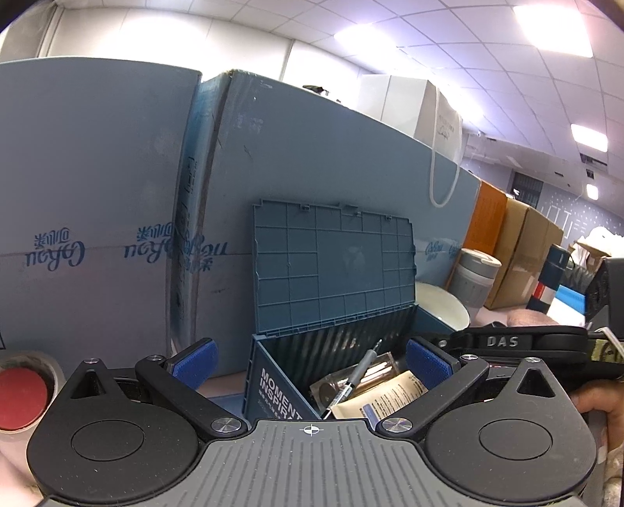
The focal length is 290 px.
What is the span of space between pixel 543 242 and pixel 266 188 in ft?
2.62

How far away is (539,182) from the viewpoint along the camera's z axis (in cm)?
443.2

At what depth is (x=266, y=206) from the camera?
0.21 metres

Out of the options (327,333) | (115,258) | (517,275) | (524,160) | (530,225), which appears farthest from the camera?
(524,160)

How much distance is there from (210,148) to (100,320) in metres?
0.17

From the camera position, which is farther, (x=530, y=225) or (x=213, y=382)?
(x=530, y=225)

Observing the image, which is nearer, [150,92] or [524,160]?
[150,92]

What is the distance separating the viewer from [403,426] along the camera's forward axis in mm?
58

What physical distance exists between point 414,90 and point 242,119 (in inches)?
9.61

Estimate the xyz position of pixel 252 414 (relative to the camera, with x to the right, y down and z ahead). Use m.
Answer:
(-0.051, 0.121, 0.219)

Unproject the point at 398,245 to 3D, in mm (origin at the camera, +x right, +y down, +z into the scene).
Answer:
(92, -26, 306)

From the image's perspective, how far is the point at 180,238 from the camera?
0.22 meters

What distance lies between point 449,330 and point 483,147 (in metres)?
6.30

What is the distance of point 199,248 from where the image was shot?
200 millimetres

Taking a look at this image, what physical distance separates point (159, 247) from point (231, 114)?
114mm

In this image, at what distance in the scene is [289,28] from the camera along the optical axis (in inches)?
106.83

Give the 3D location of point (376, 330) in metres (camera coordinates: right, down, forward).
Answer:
(0.066, 0.063, 0.293)

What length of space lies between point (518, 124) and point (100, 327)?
17.531 ft

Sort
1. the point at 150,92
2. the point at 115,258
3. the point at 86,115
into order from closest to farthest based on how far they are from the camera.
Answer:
1. the point at 86,115
2. the point at 150,92
3. the point at 115,258

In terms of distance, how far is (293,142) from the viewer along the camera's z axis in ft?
0.67

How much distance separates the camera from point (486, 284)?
0.45 metres

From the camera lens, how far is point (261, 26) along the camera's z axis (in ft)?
8.92

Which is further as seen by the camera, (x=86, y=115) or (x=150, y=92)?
(x=150, y=92)
